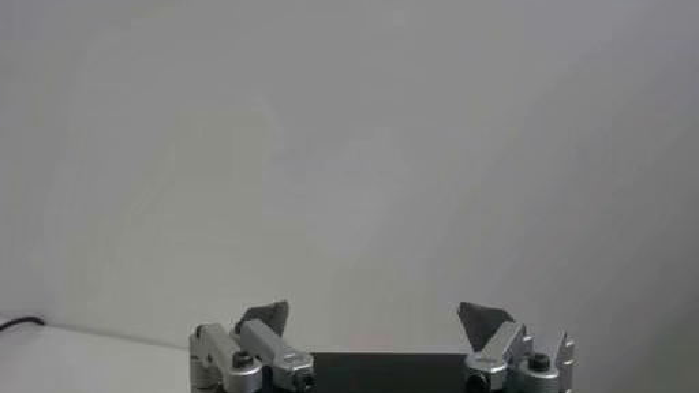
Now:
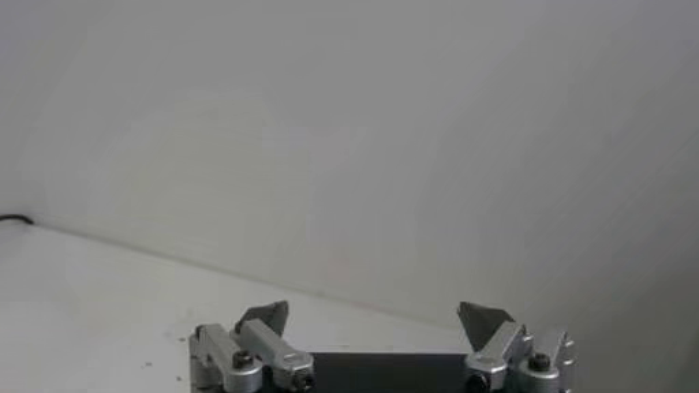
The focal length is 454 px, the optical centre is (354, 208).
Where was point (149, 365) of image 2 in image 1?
out of view
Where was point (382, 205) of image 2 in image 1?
[385, 279]
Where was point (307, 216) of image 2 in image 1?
[313, 295]
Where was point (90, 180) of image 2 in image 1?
[102, 277]
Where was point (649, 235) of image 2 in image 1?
[643, 287]
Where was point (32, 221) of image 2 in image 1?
[43, 322]
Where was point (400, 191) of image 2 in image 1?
[400, 265]
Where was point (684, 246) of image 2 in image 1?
[679, 295]
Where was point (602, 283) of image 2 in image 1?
[606, 338]
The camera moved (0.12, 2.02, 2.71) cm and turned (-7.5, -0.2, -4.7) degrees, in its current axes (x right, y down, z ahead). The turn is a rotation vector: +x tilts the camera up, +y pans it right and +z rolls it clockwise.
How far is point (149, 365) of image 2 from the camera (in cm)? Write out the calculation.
In image 1: out of view, so can't triangulate
Depth by eye ~ 38.0 cm
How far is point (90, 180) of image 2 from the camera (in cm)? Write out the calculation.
In image 1: (102, 277)
Lens distortion: small
Without the rotation = (102, 277) rotated by (7.5, 0.2, 4.7) degrees = (104, 197)
Parallax in y = 197 - 180 = 17 px
Pixels from centre = 197 - 208 = -11 px
Depth = (focal length * move down - pixels from centre * move ahead) / parallax = (454 * 2.02 - (-11) * 2.71) / 17 = (917.08 - (-29.81)) / 17 = 946.89 / 17 = 55.7 cm
